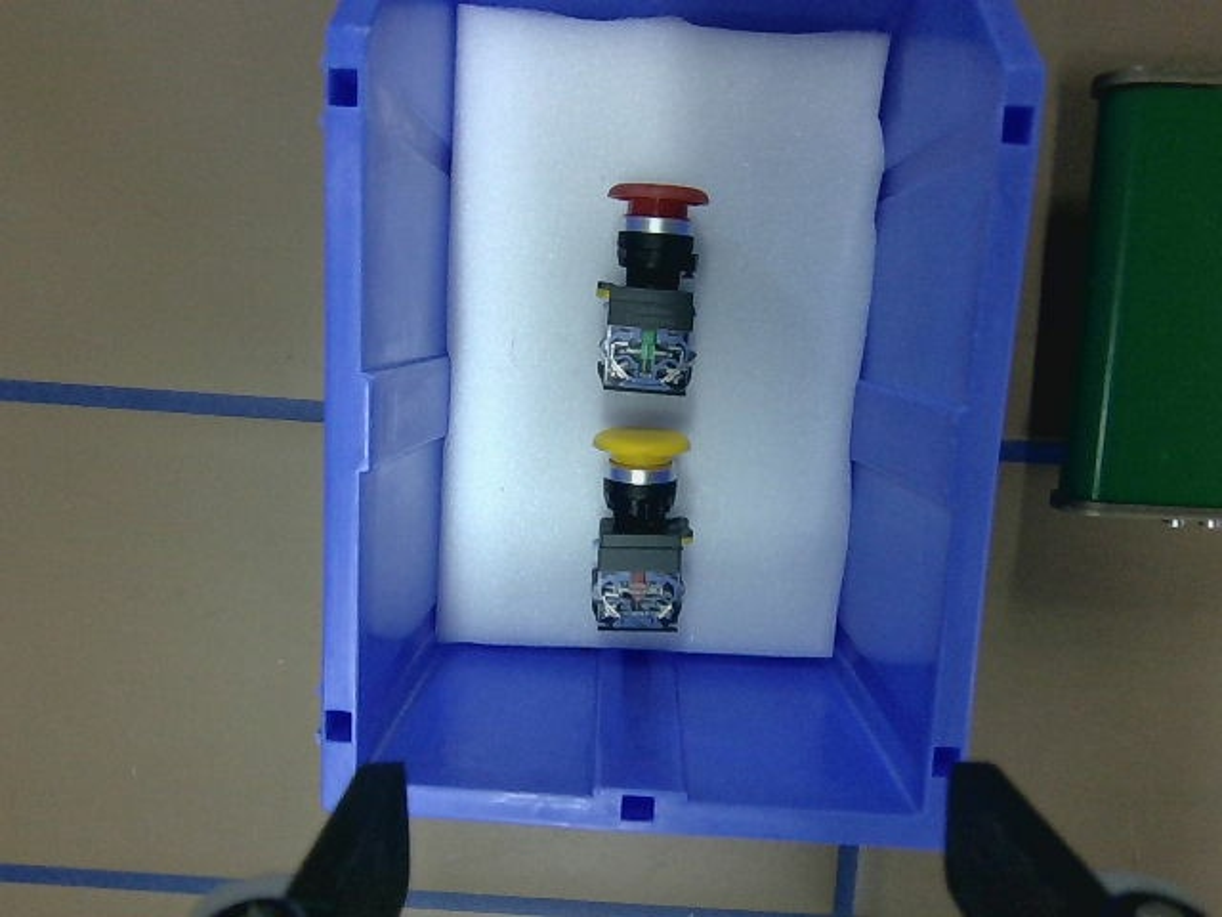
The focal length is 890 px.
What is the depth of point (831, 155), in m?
0.354
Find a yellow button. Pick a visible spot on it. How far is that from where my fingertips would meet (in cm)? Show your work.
Where the fingertips would meet: pixel (684, 779), depth: about 16.0 cm
Yellow button: pixel (634, 447), depth: about 34.3 cm
Ahead = object depth - fingertip depth = 34.3 - 16.0 = 18.3 cm
Right of the fingertips: about -0.5 cm
Down from the fingertips: about -6.3 cm
Straight-line distance = sqrt(ahead^2 + right^2 + down^2) = sqrt(18.3^2 + (-0.5)^2 + (-6.3)^2) = 19.4 cm
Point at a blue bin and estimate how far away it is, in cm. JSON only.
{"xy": [833, 749], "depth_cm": 32.2}
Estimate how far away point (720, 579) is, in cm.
38.2
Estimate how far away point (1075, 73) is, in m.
0.379
